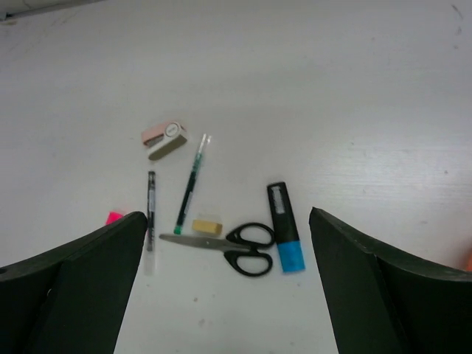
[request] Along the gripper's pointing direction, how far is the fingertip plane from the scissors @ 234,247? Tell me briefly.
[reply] Roughly 84 millimeters.
